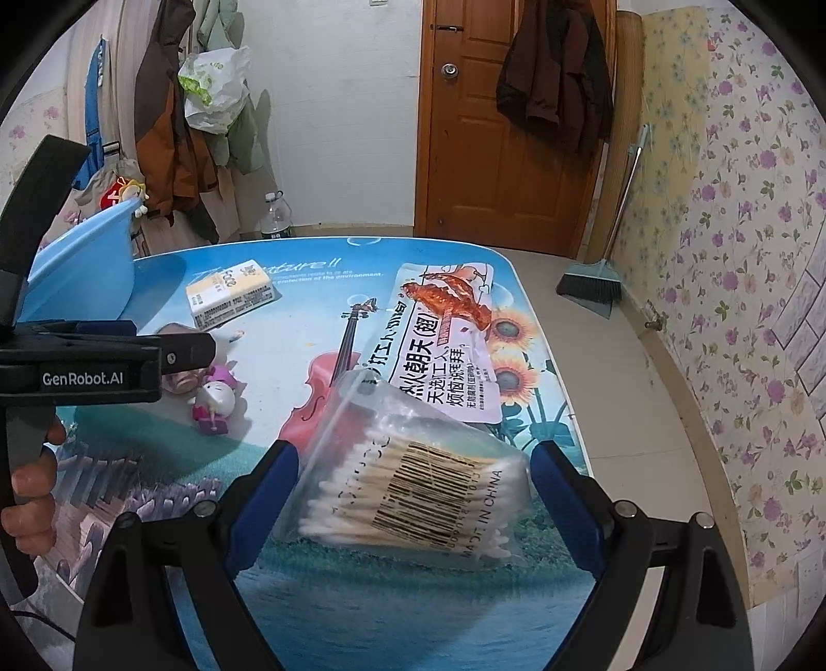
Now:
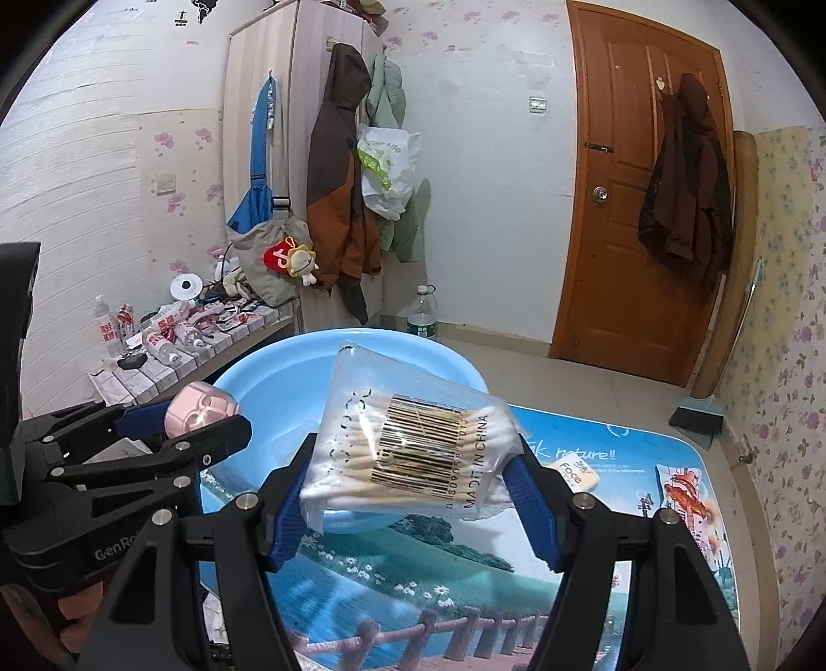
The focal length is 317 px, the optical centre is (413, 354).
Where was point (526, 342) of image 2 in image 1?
[387, 228]
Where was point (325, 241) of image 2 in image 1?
[155, 171]
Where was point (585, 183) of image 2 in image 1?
[431, 62]
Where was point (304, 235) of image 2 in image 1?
[135, 171]
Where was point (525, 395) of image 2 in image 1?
hidden
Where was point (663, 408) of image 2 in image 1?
[551, 279]
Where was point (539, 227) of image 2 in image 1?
[384, 112]
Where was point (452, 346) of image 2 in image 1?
hidden
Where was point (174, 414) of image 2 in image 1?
out of view
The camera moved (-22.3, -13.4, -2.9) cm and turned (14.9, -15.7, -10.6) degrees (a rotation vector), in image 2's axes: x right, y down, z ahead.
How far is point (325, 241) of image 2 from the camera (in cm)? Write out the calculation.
In image 1: (155, 171)
Lens distortion: too large to triangulate
Depth by eye: about 101.0 cm
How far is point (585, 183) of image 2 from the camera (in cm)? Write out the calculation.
In image 1: (431, 62)
Lens distortion: too large to triangulate
Depth by eye: about 114.0 cm
